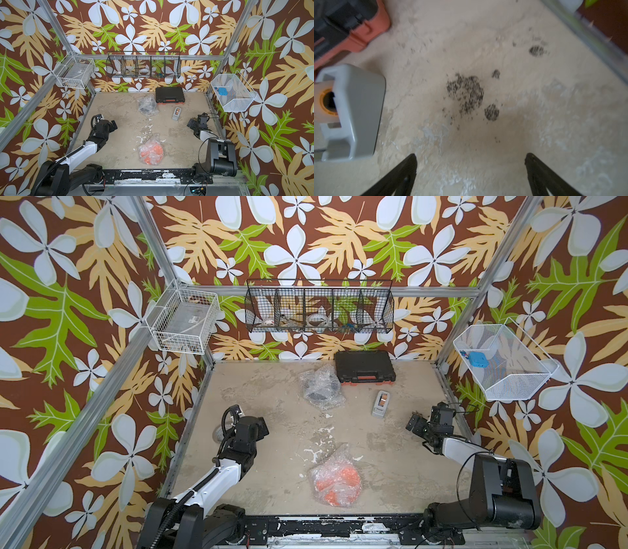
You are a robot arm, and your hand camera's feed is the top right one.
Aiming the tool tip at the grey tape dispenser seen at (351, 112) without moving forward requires 5.7 in to the left and 0.5 in up.
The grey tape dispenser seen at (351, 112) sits 5.3 in from the camera.
